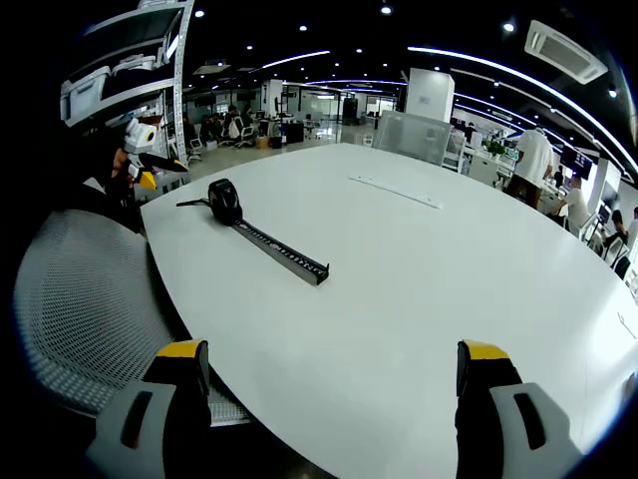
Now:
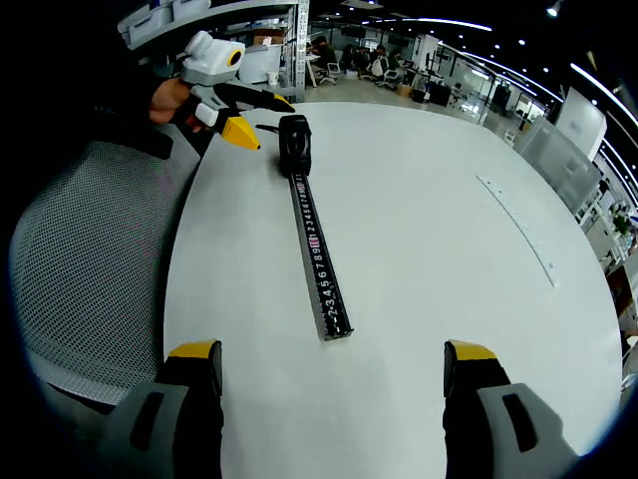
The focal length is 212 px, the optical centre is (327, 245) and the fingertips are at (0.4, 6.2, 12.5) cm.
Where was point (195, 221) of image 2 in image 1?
[174, 266]
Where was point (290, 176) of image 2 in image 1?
[231, 224]
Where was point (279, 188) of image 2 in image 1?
[227, 233]
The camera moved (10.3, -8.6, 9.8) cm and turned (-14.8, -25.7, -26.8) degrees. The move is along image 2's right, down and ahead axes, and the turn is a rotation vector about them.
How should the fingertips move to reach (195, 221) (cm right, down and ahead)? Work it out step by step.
Match in image 1: (174, 266)
Lens distortion: too large to triangulate
Depth ≈ 25.2 cm
Right of the camera ≈ -18.2 cm
Down from the camera ≈ -3.4 cm
From the fingertips = (right, down, depth) − fingertips = (-18.2, -3.4, 25.2) − (0.4, 6.2, 12.5) = (-18.6, -9.6, 12.7) cm
Would closing now pinch that exact spot? no
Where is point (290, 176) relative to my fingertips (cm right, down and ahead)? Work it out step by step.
Match in image 1: (231, 224)
Lens distortion: too large to triangulate
Depth ≈ 30.1 cm
Right of the camera ≈ -5.4 cm
Down from the camera ≈ -10.4 cm
From the fingertips = (right, down, depth) − fingertips = (-5.4, -10.4, 30.1) − (0.4, 6.2, 12.5) = (-5.8, -16.6, 17.6) cm
Would closing now pinch that exact spot? no
